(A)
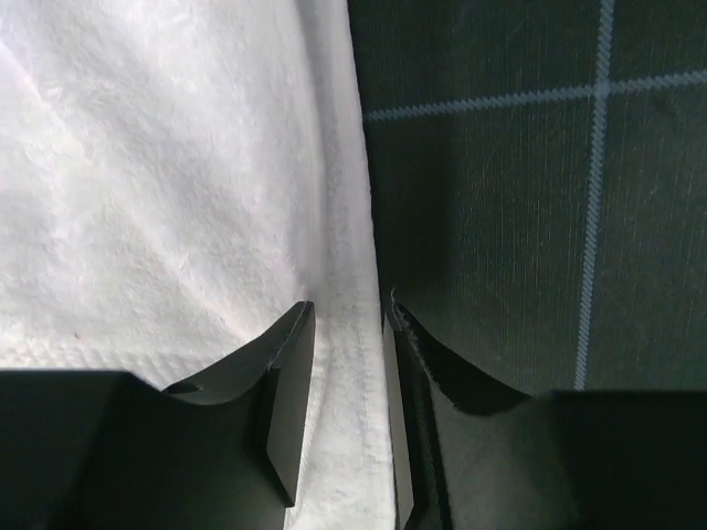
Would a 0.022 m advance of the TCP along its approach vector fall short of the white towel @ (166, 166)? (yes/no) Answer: yes
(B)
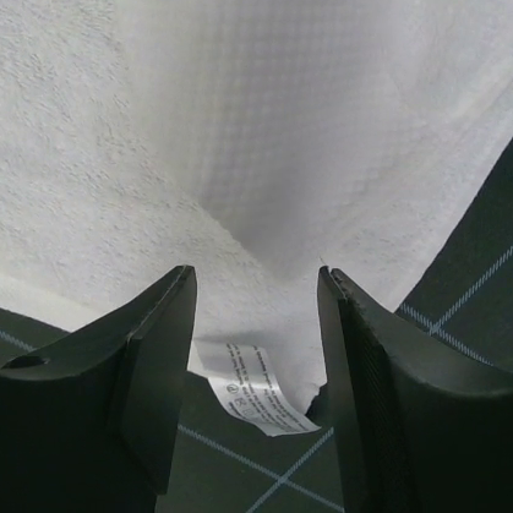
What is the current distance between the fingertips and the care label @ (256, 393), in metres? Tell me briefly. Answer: Estimated at 0.064 m.
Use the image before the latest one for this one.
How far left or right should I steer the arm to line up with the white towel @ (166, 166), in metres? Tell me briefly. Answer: Maybe 0.063 m left.
